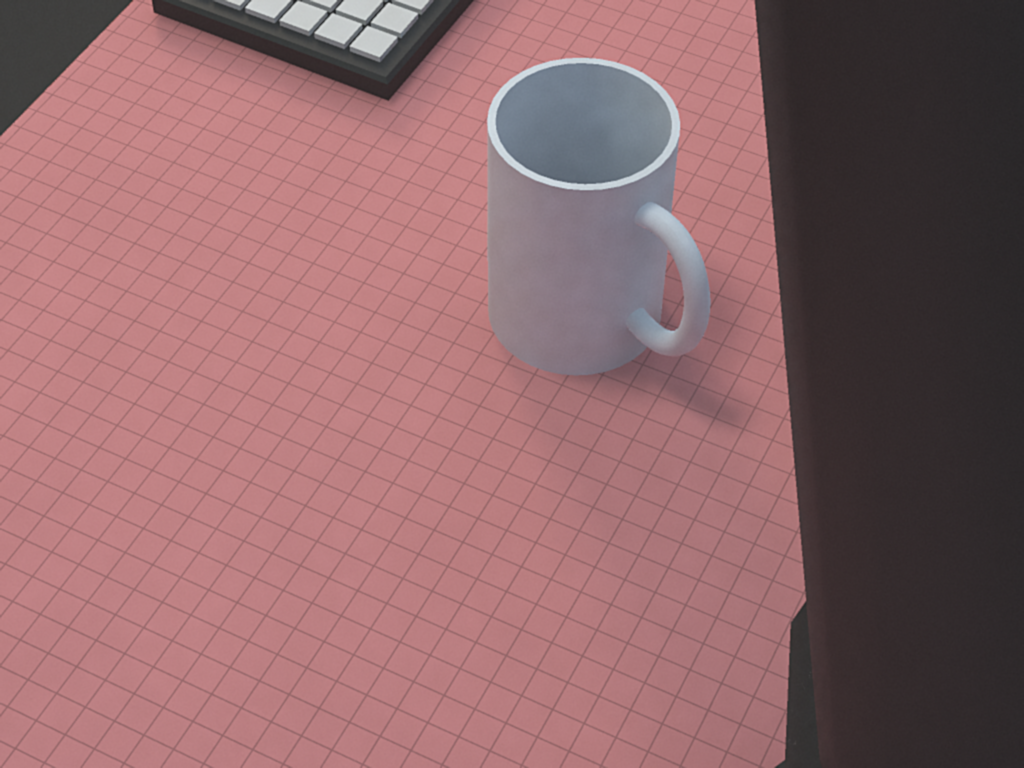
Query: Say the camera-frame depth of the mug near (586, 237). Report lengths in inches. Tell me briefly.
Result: Its depth is about 28.3 inches.
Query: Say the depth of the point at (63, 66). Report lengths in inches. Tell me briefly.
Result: Its depth is about 70.7 inches.
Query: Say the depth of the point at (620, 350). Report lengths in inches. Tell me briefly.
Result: Its depth is about 30.5 inches.
